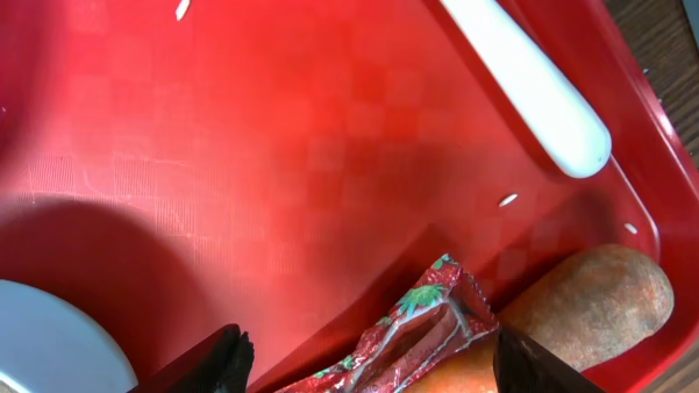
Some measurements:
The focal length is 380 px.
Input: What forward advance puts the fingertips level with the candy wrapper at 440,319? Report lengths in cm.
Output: I'd say 3.2cm.
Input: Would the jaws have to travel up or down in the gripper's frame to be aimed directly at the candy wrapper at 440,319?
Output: It's down.
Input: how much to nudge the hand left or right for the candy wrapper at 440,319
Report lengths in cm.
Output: Something like 2.5cm right.
